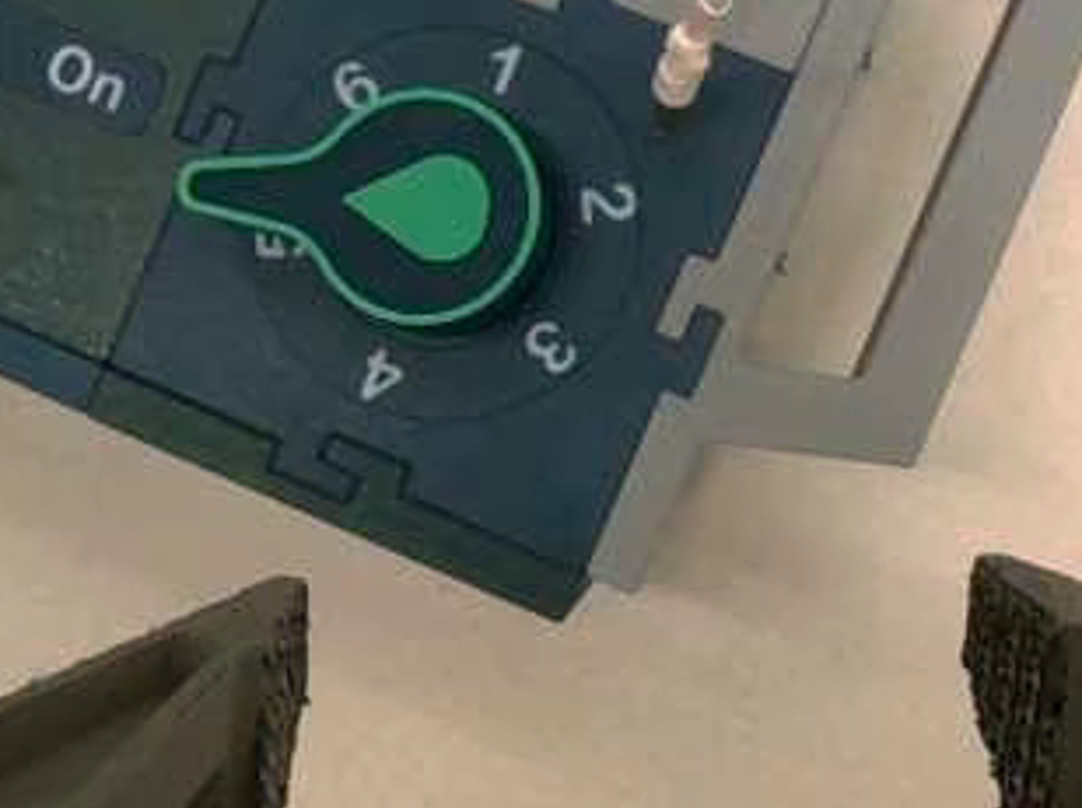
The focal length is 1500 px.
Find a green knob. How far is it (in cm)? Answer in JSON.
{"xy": [428, 211], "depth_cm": 26.1}
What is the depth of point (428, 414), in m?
0.281
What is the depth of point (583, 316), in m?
0.279
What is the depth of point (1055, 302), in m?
0.353
